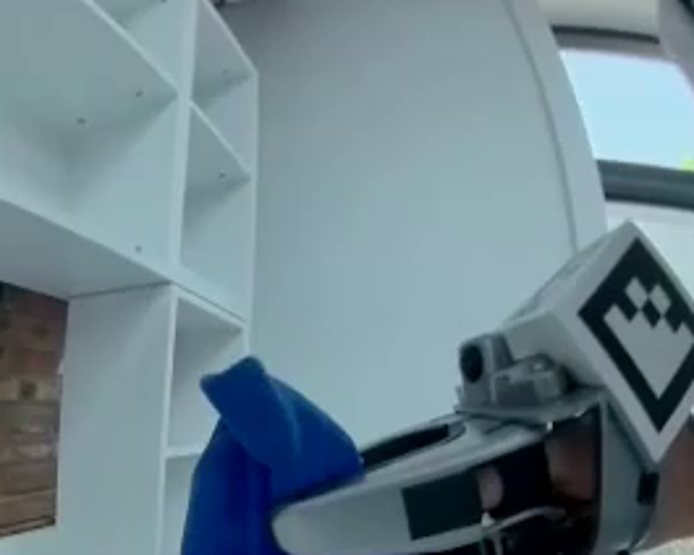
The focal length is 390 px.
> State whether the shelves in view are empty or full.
Empty
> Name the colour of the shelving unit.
White
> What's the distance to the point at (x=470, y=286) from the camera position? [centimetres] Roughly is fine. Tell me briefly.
The point at (x=470, y=286) sits 114 centimeters from the camera.
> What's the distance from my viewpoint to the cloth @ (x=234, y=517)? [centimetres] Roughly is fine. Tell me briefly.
From where the picture was taken, the cloth @ (x=234, y=517) is about 13 centimeters away.
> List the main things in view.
A shelving unit, a blue cloth, a gripper, a cube with a black and white marker, a patch of brick, a plain wall and a window.
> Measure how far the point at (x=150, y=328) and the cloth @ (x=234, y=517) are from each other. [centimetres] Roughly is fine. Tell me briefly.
The cloth @ (x=234, y=517) lies at a distance from the point at (x=150, y=328) of about 46 centimeters.
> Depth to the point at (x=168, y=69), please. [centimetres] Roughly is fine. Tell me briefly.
In this image, the depth of the point at (x=168, y=69) is roughly 65 centimeters.
